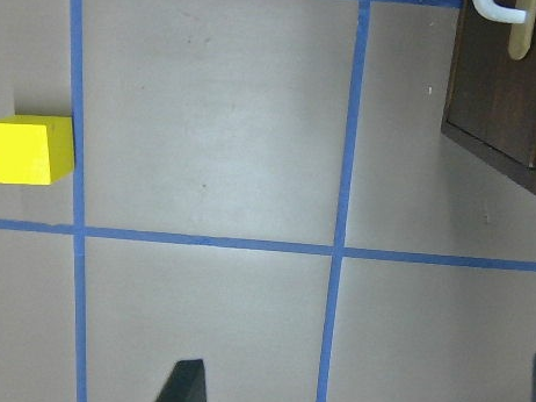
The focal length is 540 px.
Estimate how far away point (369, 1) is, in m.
0.464
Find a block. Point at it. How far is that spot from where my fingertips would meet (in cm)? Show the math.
Where the fingertips would meet: pixel (364, 369), depth ≈ 16.0 cm
Block: pixel (27, 148), depth ≈ 43.9 cm
Forward = object depth − fingertip depth = 43.9 − 16.0 = 27.9 cm
Right of the fingertips ≈ -25.6 cm
Down from the fingertips ≈ -7.9 cm
Straight-line distance = √(forward² + right² + down²) = √(27.9² + (-25.6)² + (-7.9)²) = 38.7 cm
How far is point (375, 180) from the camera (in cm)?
50.5
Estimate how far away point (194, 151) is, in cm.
48.9
